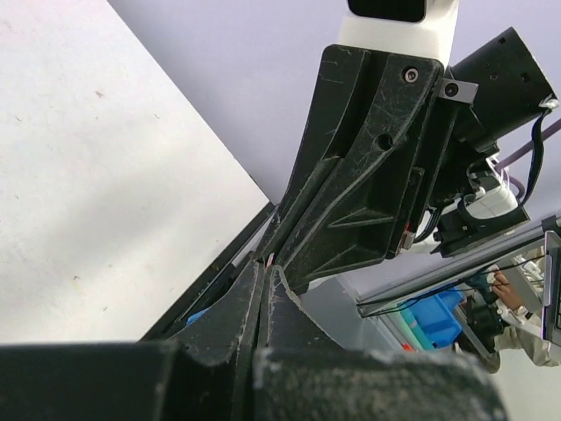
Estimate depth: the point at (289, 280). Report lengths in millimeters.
Roughly 159 millimeters.
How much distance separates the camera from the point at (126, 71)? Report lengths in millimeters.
Roughly 687 millimeters.
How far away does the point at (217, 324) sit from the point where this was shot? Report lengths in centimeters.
Roughly 8.7 centimeters.
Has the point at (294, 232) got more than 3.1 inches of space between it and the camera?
Yes.
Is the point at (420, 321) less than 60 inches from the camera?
Yes.
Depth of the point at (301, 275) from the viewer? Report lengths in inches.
Roughly 6.5 inches.
